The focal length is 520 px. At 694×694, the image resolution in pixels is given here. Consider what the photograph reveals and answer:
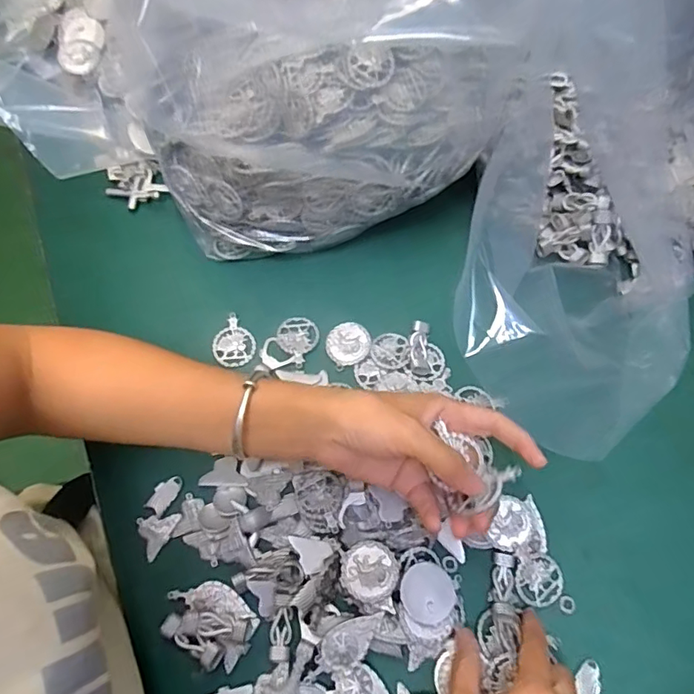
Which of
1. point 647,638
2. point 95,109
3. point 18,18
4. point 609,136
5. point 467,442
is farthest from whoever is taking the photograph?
point 18,18

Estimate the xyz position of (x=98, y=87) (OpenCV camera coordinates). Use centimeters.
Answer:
(-22.9, -23.9, 48.0)

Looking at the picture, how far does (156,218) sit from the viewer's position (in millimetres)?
484

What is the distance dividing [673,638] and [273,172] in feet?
1.41

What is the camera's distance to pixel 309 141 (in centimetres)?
39.4

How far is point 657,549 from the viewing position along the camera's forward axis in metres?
0.37

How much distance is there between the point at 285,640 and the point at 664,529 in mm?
277

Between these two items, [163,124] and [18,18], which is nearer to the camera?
[163,124]

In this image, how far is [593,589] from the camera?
368 millimetres

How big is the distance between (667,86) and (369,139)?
279 millimetres

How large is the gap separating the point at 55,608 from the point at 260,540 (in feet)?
0.53

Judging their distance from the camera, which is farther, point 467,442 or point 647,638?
point 647,638

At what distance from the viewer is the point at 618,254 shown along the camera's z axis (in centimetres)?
43.1

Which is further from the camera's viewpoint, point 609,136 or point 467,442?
point 609,136

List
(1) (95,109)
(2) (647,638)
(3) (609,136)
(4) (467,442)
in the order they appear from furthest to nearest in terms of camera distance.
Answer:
(1) (95,109), (3) (609,136), (2) (647,638), (4) (467,442)

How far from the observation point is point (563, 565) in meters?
0.38

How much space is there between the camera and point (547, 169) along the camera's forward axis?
1.426 feet

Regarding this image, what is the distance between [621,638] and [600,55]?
17.99 inches

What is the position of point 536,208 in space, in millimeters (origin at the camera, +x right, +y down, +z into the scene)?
(160, -117, 442)

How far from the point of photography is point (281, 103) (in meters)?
0.39

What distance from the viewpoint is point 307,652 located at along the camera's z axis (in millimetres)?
342

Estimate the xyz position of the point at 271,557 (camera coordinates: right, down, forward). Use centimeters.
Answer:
(-5.3, 14.8, 36.6)

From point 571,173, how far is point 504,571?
1.042 feet
